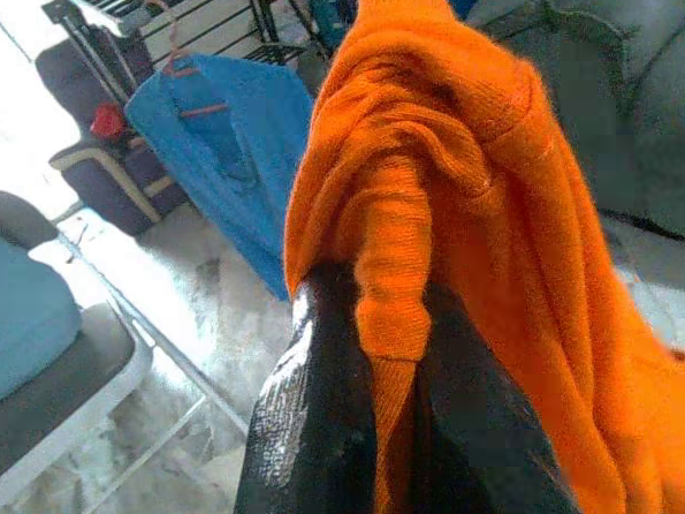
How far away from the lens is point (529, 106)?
0.068 m

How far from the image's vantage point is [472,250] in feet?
0.292

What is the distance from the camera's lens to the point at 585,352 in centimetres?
9.0

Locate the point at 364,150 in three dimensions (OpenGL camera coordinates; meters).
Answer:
(0.003, 0.017, -0.073)

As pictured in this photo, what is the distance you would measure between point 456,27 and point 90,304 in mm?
1080

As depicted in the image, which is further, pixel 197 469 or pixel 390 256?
pixel 197 469

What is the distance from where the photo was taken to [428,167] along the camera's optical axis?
0.255 feet

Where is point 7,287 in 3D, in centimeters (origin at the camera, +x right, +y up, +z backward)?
(-62.5, -5.7, -85.3)

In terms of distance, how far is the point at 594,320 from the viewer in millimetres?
96

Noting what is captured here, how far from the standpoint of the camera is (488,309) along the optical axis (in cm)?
9.5

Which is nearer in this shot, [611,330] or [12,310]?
[611,330]

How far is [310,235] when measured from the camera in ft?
0.279

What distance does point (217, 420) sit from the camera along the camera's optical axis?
112.3 centimetres

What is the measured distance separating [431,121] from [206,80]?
0.804m

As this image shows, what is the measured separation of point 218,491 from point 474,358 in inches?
42.58

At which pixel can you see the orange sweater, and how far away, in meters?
(455, 183), 0.079 meters

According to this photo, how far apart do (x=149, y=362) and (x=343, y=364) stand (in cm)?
87.5

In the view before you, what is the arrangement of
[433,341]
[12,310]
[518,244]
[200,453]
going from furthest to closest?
[200,453] → [12,310] → [518,244] → [433,341]
